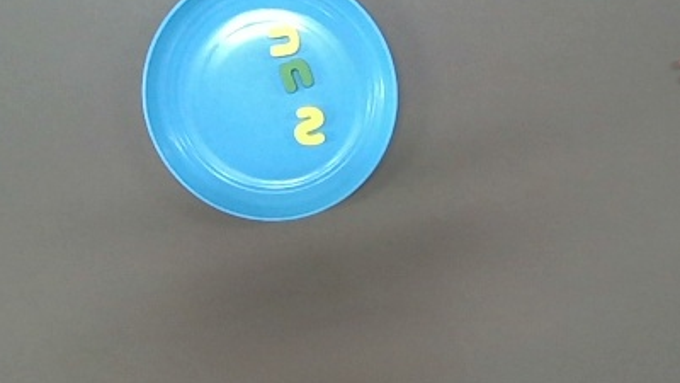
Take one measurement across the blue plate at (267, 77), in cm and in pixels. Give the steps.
Actual size ~ 19.7 cm
Edges: (143, 93), (396, 93)
Size in pixels = 396 - 143 = 253 px
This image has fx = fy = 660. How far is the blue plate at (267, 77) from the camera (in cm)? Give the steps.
Depth = focal length * actual size / size in pixels = 660 * 19.7 / 253 = 51.4 cm
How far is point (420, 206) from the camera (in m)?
0.563
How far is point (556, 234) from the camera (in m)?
0.574
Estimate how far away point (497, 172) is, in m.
0.560
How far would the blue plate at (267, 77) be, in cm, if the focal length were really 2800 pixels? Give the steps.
Depth = focal length * actual size / size in pixels = 2800 * 19.7 / 253 = 218.0 cm
